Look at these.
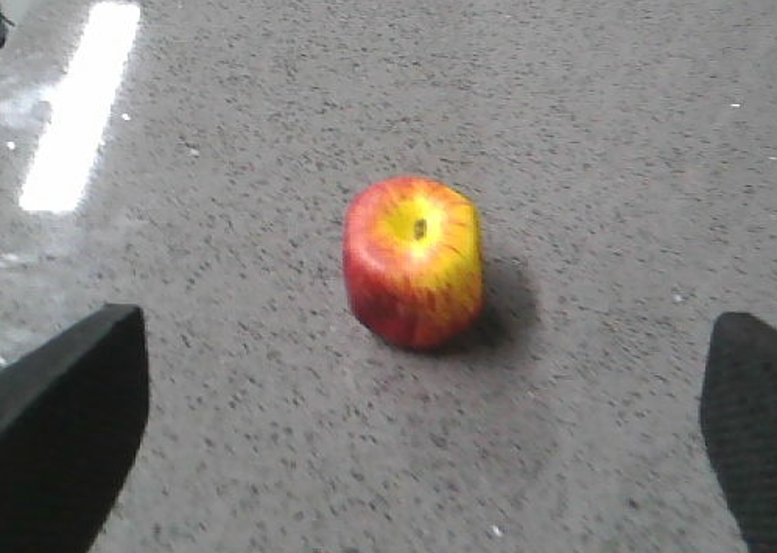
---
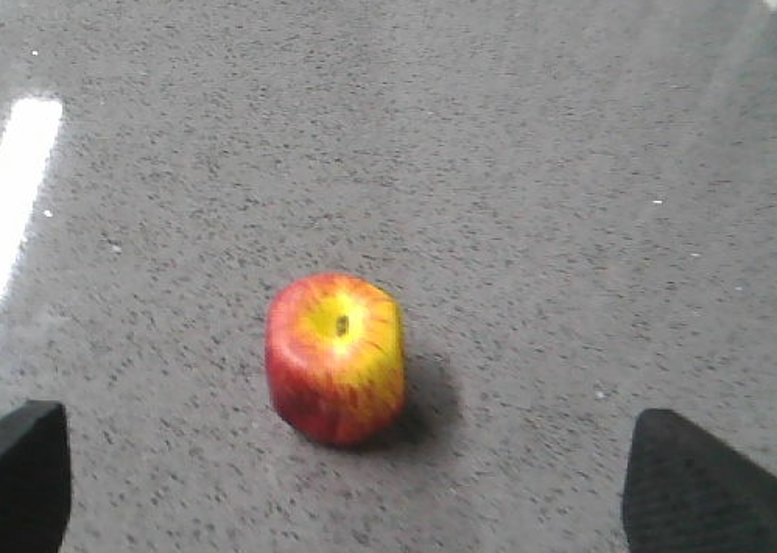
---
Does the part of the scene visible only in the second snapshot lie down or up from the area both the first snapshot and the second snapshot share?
Up.
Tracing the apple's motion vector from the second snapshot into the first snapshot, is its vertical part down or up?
Up.
